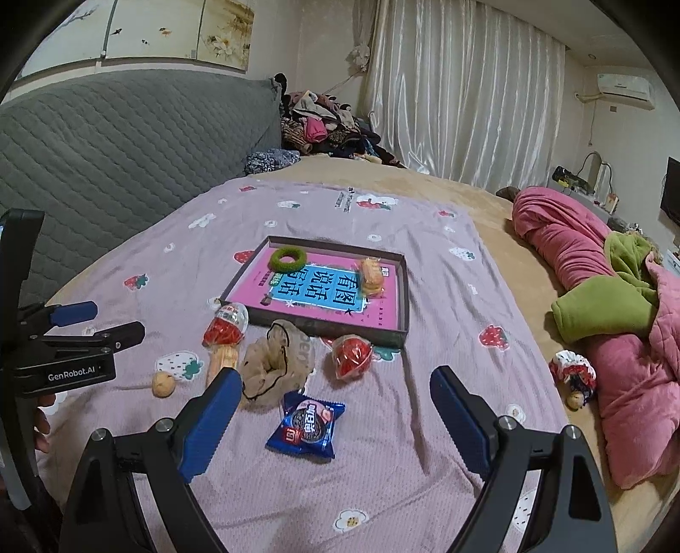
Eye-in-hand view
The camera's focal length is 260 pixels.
I'd like the distance from the camera to point (x=444, y=259). In mm, please.
591

I'd like the distance from the camera to point (x=526, y=280). In mm, please.
584

I'd like the distance from the camera to point (x=434, y=163). In mm, please.
2256

I'd like the distance from the camera to point (x=250, y=423). In mm, please.
265

I'd like the distance from the camera to point (x=347, y=98). In mm, please.
2095

